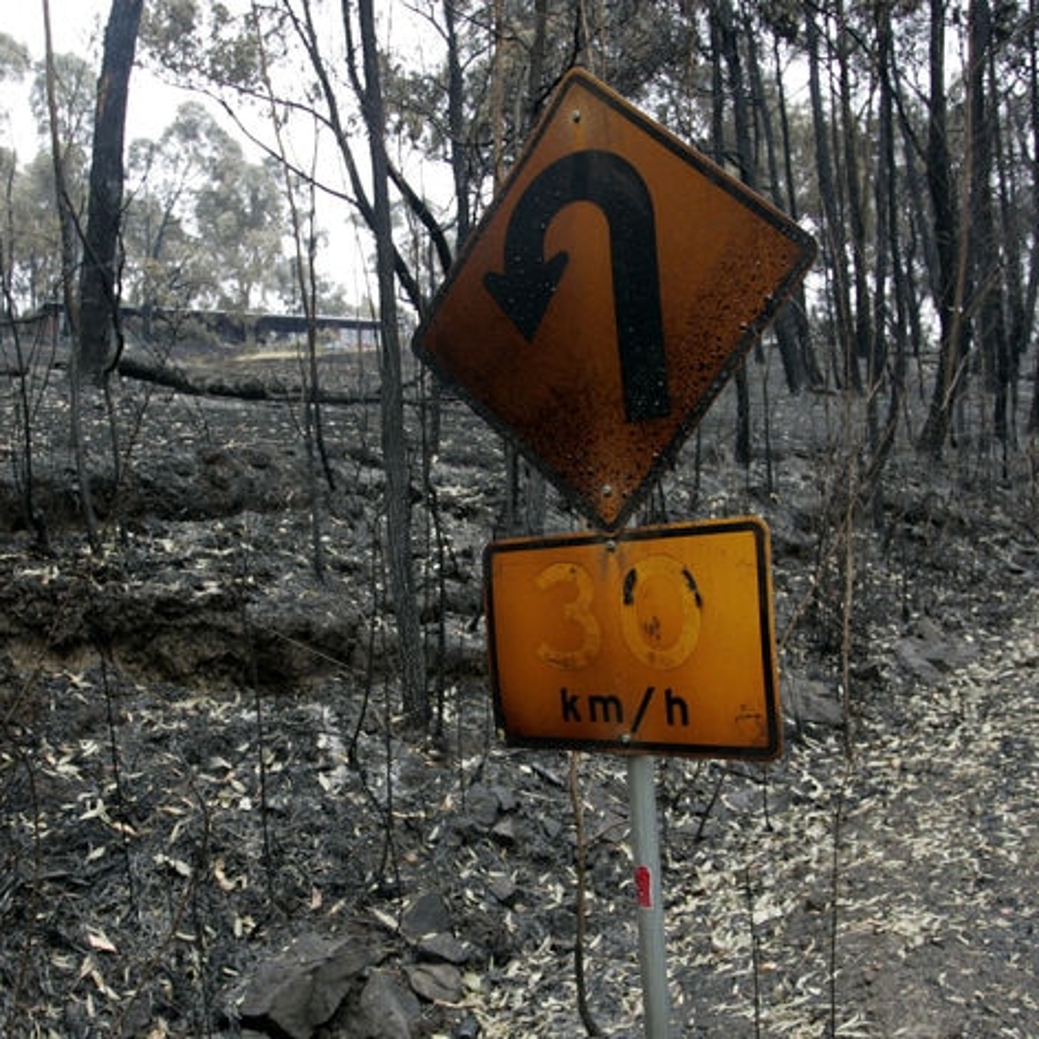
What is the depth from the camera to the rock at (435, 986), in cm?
354.9
